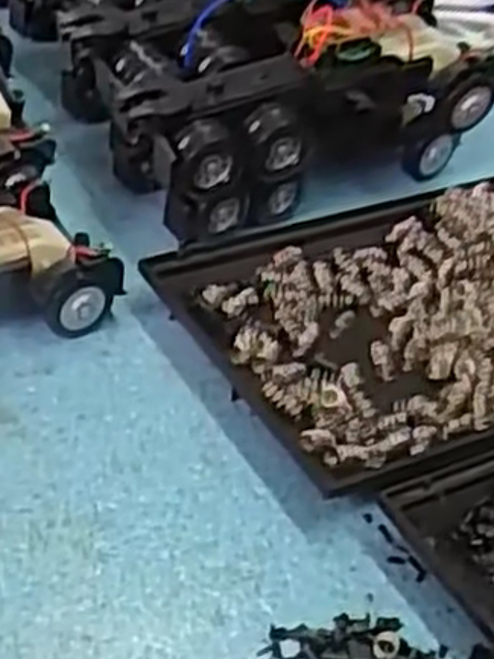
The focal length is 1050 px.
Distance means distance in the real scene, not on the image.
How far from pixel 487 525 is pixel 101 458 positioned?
154 millimetres

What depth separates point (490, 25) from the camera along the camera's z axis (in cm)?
74.7

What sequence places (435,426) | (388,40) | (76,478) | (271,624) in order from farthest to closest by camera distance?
1. (388,40)
2. (435,426)
3. (76,478)
4. (271,624)

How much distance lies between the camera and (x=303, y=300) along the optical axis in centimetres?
50.6

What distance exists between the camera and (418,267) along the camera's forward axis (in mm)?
538

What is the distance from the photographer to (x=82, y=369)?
0.457 m

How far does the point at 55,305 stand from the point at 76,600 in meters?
0.144

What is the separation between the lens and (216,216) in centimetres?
54.1

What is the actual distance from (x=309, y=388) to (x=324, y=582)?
92mm

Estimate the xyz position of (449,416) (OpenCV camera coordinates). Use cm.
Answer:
(8.5, 3.7, 45.3)

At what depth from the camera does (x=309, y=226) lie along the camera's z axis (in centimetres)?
54.7

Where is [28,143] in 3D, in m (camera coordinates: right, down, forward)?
(-0.100, -0.084, 0.485)

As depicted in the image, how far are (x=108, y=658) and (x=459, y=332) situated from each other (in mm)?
234

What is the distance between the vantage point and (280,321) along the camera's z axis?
0.492 meters

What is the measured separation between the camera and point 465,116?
57.3 cm

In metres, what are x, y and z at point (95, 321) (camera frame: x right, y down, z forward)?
(-0.068, -0.003, 0.467)

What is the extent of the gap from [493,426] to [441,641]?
10.8 centimetres

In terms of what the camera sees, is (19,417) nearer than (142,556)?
No

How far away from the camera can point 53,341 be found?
463 millimetres

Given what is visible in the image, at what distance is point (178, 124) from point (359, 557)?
0.222 meters

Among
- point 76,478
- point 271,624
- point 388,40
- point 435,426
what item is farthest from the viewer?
point 388,40

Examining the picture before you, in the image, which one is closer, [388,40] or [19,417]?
[19,417]

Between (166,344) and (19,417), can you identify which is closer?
(19,417)
